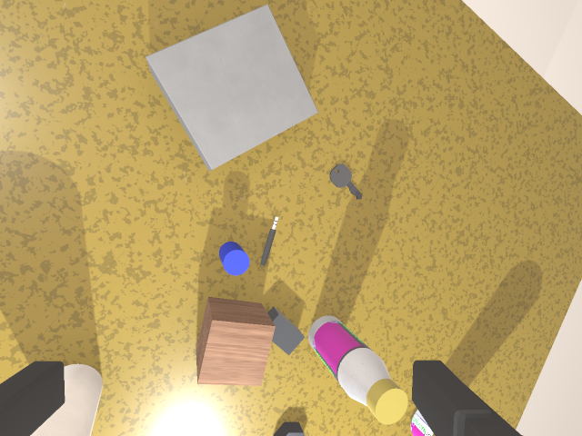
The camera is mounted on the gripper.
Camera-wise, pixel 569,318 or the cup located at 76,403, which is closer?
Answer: The cup located at 76,403 is closer to the camera.
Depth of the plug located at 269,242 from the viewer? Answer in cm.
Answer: It's about 32.4 centimeters away.
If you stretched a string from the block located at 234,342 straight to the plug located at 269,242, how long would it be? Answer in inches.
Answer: That's roughly 4.0 inches.
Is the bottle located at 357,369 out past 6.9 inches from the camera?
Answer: yep
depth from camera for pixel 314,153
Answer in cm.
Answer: I'd estimate 33.5 centimeters.
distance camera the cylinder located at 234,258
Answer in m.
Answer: 0.278 meters, roughly.
